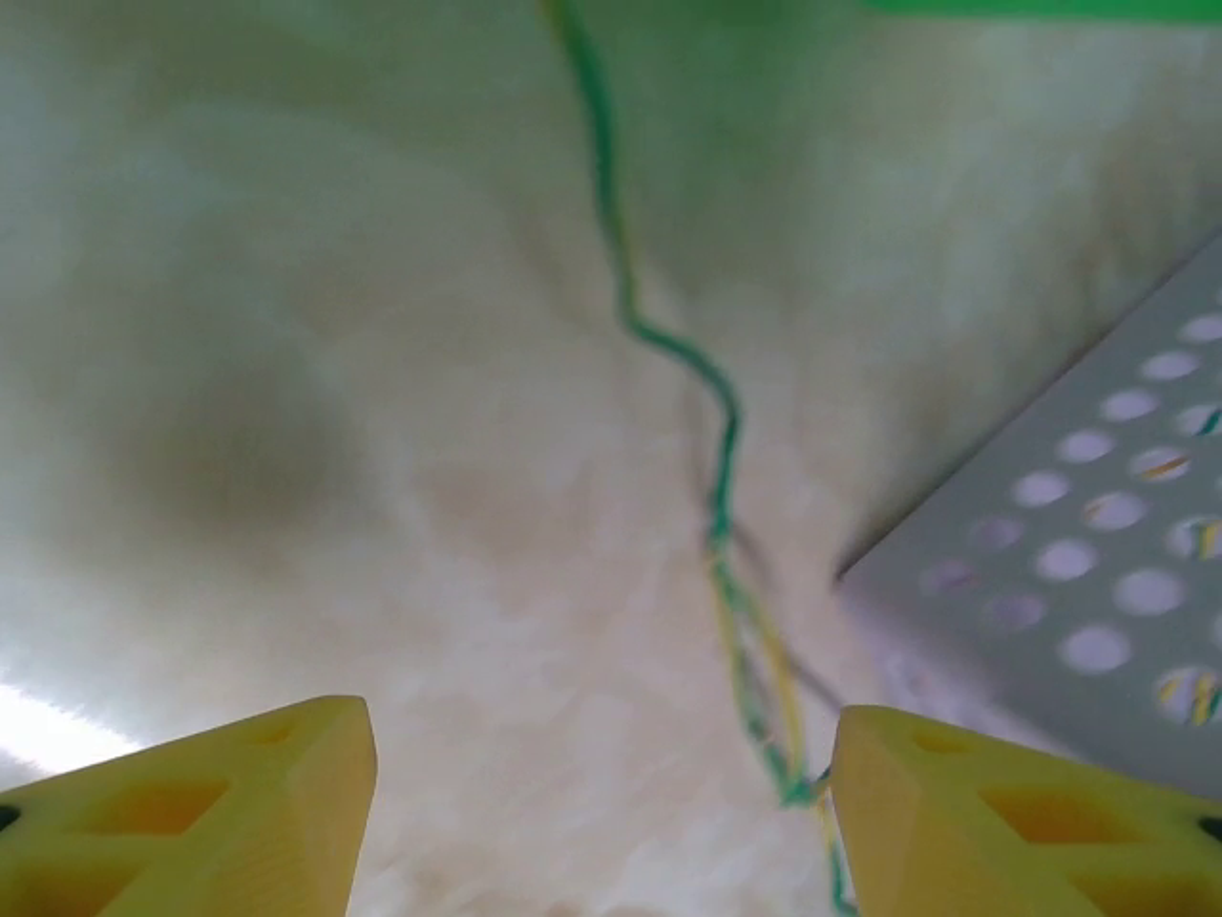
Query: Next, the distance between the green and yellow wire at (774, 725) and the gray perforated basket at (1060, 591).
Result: approx 7.1 centimetres
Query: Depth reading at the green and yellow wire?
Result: Around 17.6 centimetres.
